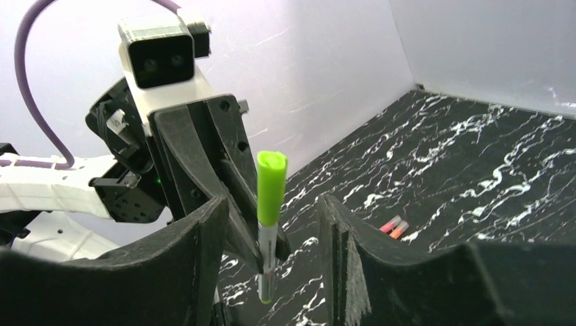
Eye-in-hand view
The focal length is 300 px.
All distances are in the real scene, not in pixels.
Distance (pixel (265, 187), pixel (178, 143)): 9.2cm.
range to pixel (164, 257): 7.3cm.
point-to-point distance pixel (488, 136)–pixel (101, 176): 64.8cm.
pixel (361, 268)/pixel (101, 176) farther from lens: Pixel (101, 176).
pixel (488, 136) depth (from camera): 56.9cm.
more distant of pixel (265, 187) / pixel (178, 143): Pixel (178, 143).
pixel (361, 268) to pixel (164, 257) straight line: 4.9cm.
